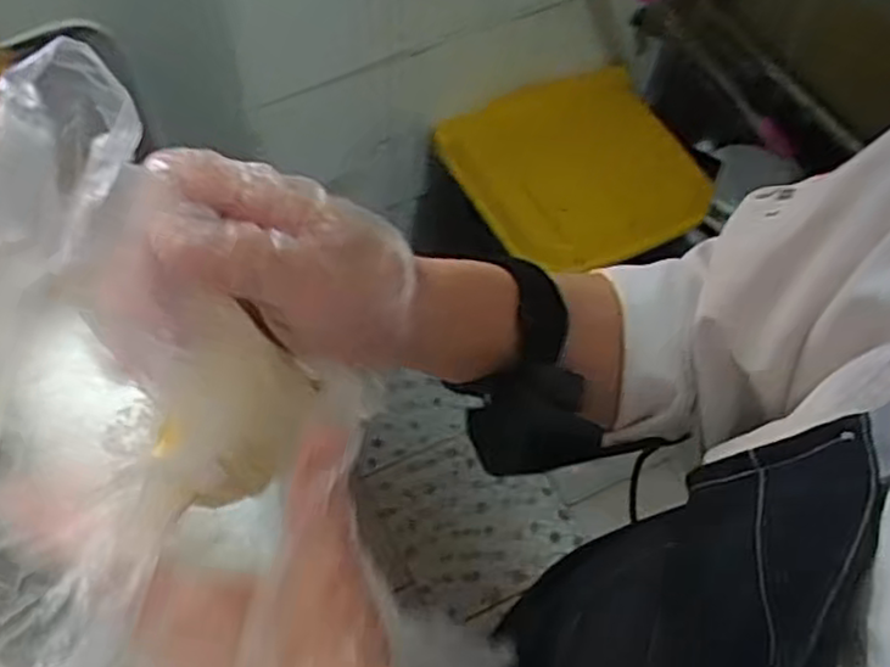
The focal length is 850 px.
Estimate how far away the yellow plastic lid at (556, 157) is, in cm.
124.8
